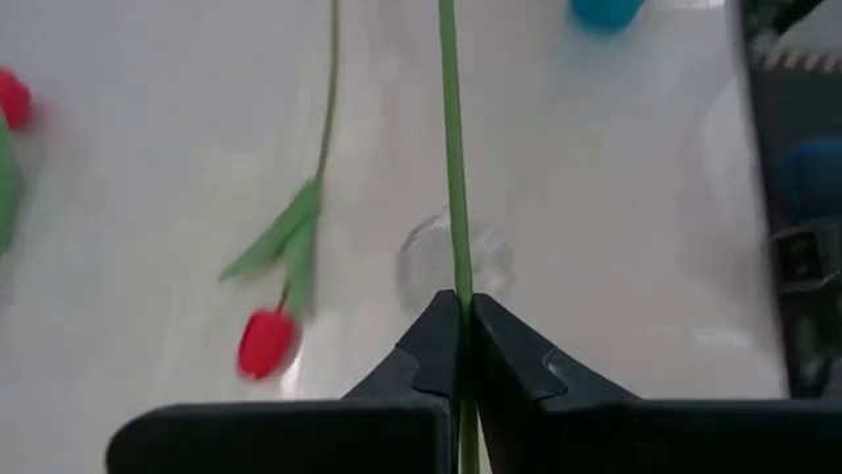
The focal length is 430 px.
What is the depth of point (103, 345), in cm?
29.3
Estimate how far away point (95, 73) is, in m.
0.347
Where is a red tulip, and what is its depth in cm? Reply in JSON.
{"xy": [267, 342], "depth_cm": 27.4}
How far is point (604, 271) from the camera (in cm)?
33.1
